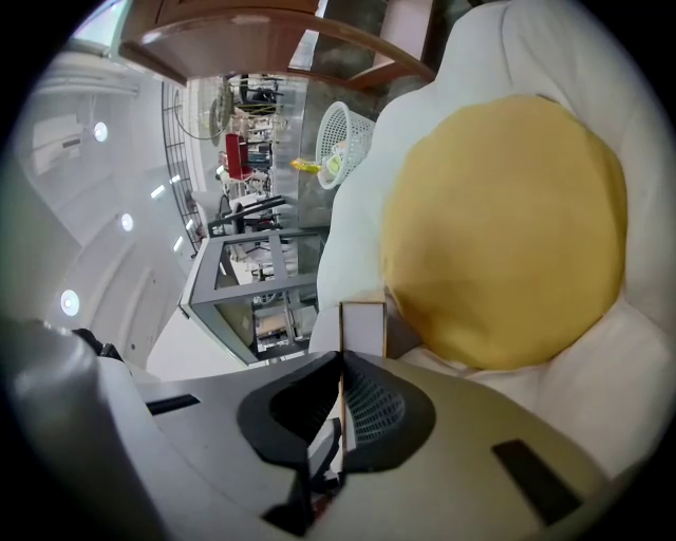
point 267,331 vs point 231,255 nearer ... Point 231,255.
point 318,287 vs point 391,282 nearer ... Point 391,282.
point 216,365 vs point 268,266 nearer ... Point 216,365.
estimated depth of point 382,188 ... 0.3 m.
